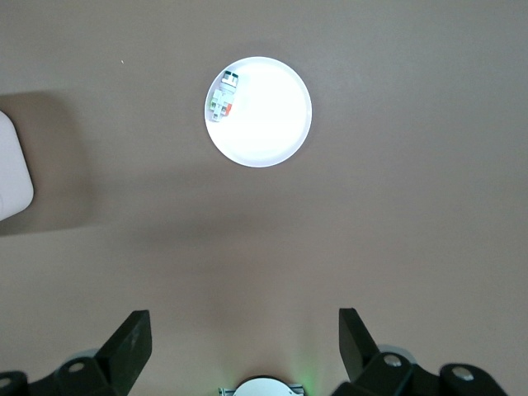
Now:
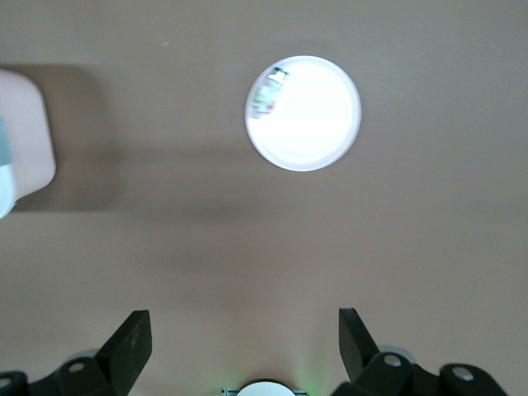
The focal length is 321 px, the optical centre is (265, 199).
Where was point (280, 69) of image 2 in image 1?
[231, 72]
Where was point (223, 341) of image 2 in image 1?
[215, 342]
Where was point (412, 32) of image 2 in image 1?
[352, 22]
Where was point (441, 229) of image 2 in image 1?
[410, 208]
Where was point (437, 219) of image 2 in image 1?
[405, 199]
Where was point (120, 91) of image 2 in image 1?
[86, 112]
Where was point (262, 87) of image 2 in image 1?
[216, 90]
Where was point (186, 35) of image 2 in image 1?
[139, 52]
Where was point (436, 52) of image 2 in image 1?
[377, 38]
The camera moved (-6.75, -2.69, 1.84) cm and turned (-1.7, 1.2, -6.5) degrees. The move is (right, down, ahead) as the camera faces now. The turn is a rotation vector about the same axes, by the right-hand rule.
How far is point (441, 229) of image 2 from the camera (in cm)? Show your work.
In image 1: (410, 208)
Lens distortion: small
With the camera's turn undone = (410, 208) rotated by (1.7, -1.2, 6.5) degrees = (400, 214)
Disparity in x = 400 − 441 = -41 px
Pixels from centre = 400 − 265 = 135 px
Depth = (focal length × move right − pixels from centre × move ahead) / disparity = (321 × (-6.75) − 135 × 1.84) / (-41) = (-2166.75 − 248.4) / (-41) = -2415.15 / (-41) = 58.9 cm
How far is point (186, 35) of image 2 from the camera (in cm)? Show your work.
In image 1: (139, 52)
Lens distortion: small
With the camera's turn undone = (139, 52) rotated by (1.7, -1.2, 6.5) degrees = (148, 25)
Disparity in x = 148 − 186 = -38 px
Pixels from centre = 148 − 265 = -117 px
Depth = (focal length × move right − pixels from centre × move ahead) / disparity = (321 × (-6.75) − (-117) × 1.84) / (-38) = (-2166.75 − (-215.28)) / (-38) = -1951.47 / (-38) = 51.4 cm
